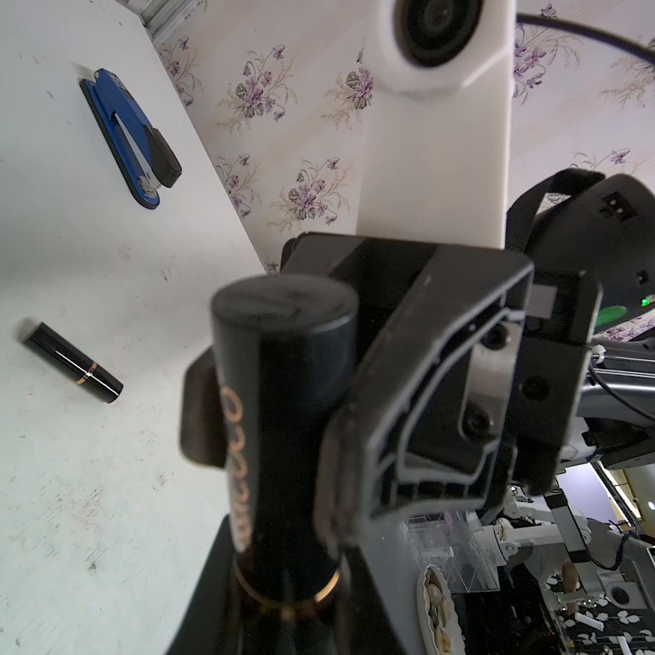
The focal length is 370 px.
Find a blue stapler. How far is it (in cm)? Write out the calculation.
Pixel: (144, 158)
Opposite edges: (110, 148), (151, 125)
Size in pixels = √((151 − 110)² + (148 − 125)²) = 47 px
Actual size ≈ 5.7 cm
Depth = focal length × actual size ÷ size in pixels = 370 × 5.7 ÷ 47 = 44.9 cm
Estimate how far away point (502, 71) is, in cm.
9.8
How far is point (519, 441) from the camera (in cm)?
11.8
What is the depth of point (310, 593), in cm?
6.5
